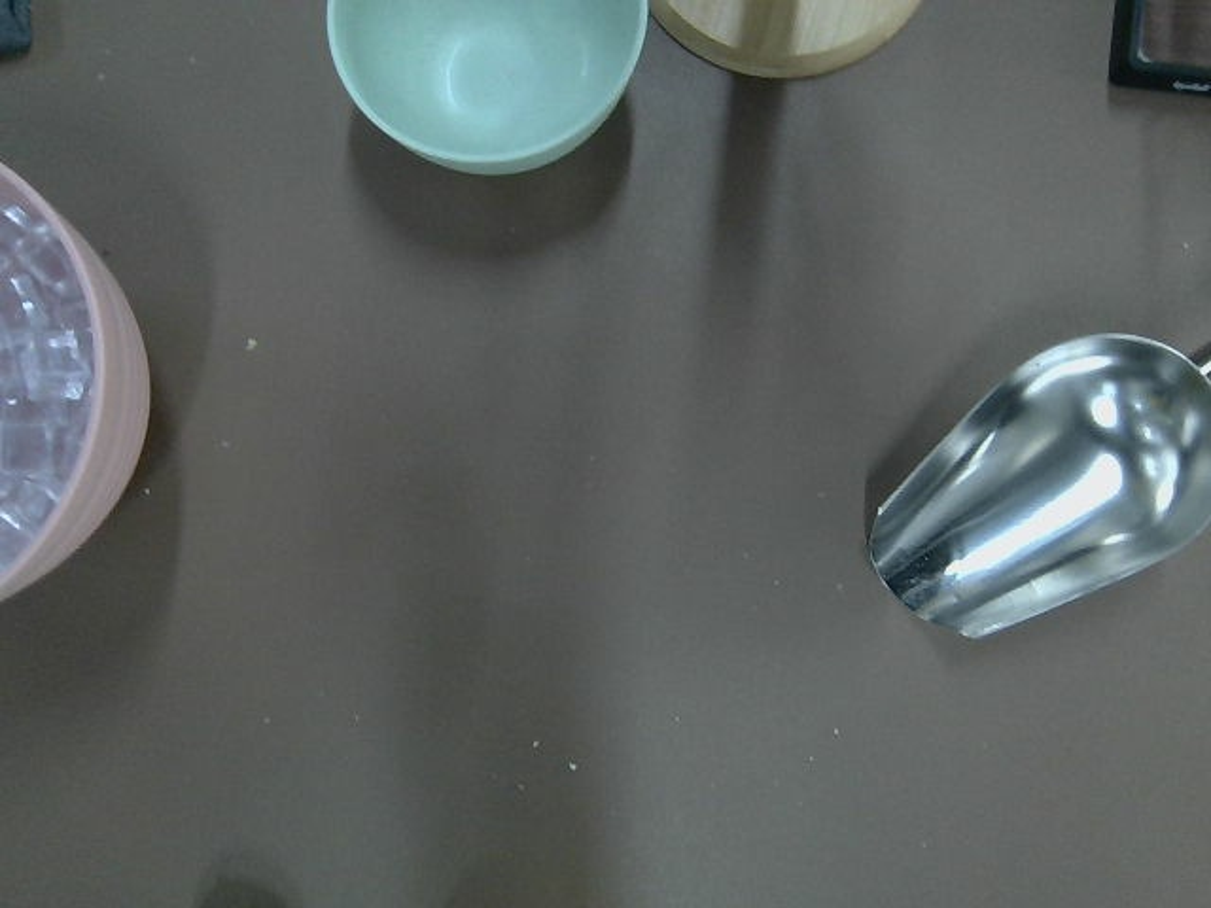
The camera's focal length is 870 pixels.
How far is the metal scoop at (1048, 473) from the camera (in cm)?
36.5
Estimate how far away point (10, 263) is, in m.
0.357
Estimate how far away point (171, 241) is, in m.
0.420
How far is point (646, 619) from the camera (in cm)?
39.7
